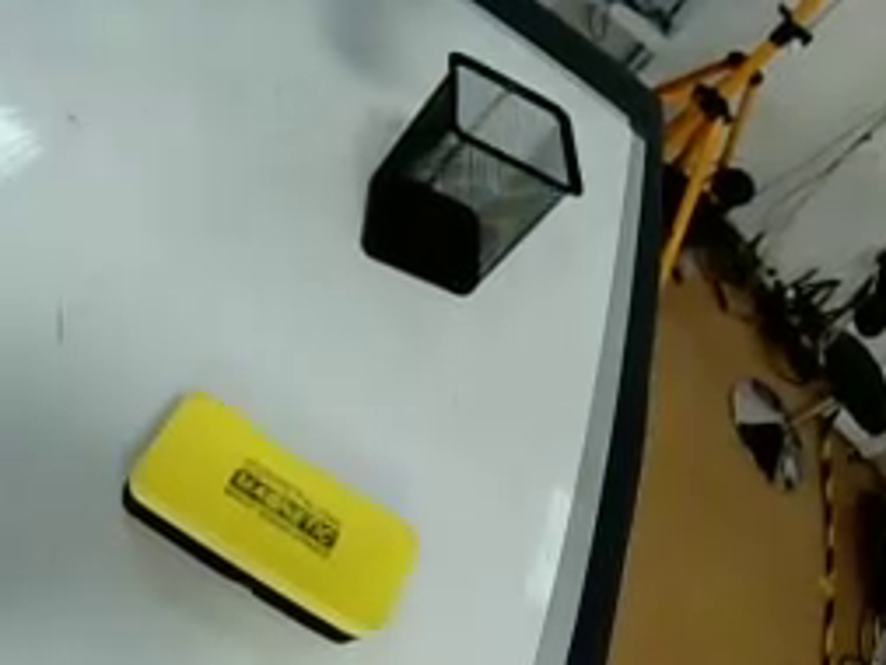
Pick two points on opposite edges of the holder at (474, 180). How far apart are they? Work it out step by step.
Physical size ≈ 12.2 cm
Edge pixels: (415, 275), (534, 93)
Size in pixels = √((534 − 415)² + (275 − 93)²) = 217 px
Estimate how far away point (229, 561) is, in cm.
25.4
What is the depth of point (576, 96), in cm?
65.3
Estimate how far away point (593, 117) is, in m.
0.645
